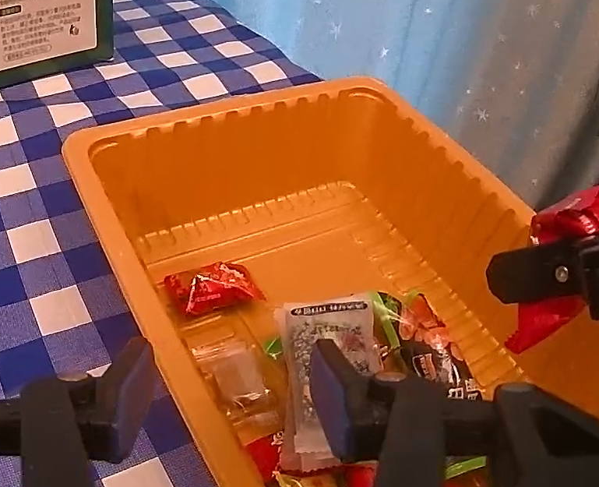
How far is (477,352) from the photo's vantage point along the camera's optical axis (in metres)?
0.314

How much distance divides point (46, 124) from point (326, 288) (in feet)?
0.756

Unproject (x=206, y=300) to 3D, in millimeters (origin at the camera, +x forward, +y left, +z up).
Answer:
(291, 47, -29)

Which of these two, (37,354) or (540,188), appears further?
(540,188)

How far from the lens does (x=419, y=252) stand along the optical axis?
360mm

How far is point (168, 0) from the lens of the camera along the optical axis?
57.9 centimetres

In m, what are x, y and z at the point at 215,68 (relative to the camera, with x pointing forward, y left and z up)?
(0.472, 0.070, 0.147)

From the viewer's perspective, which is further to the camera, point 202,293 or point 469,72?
point 469,72

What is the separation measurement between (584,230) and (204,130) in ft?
0.710

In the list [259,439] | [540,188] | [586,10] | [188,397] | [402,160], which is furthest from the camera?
[540,188]

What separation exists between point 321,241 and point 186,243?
0.082 meters

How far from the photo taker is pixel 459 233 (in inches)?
13.20

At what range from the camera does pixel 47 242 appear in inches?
12.37

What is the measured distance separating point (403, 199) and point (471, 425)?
11.11 inches

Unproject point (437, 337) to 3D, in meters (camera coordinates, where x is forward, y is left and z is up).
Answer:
(0.280, -0.068, -0.047)

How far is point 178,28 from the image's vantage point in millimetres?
526

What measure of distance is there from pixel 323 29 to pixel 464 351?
2.247 ft

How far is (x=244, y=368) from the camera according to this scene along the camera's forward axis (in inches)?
10.61

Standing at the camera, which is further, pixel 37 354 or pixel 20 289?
pixel 20 289

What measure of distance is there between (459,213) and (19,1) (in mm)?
349

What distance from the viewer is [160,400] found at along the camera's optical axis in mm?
262

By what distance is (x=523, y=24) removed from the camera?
3.383ft

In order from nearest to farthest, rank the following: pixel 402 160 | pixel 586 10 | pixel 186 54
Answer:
pixel 402 160, pixel 186 54, pixel 586 10
